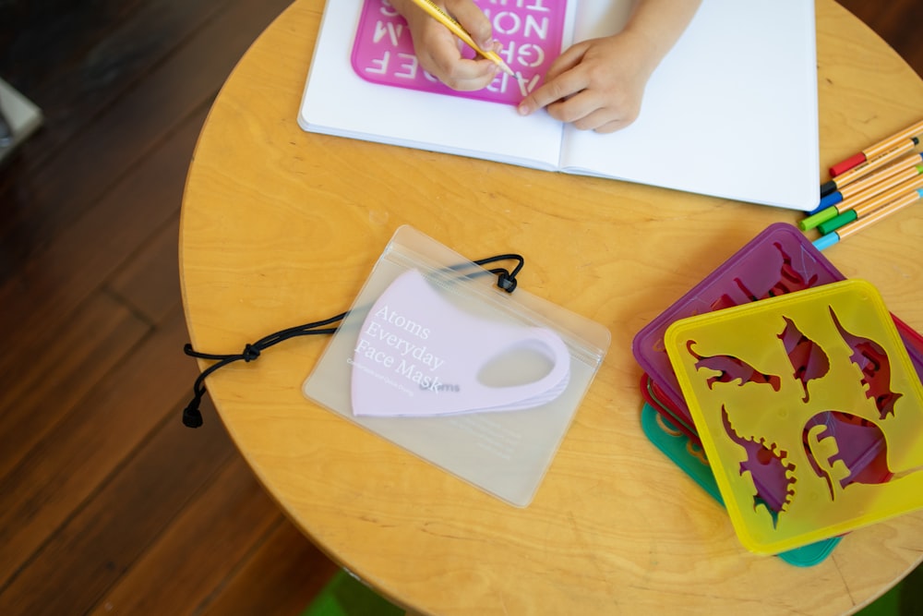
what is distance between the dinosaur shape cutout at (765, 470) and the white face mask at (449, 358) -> Approx. 196 millimetres
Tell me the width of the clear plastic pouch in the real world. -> Approx. 150 millimetres
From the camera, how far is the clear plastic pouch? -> Approx. 595 millimetres
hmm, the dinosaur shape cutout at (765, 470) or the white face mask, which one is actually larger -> The white face mask
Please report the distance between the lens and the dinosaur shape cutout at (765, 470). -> Approx. 567 millimetres
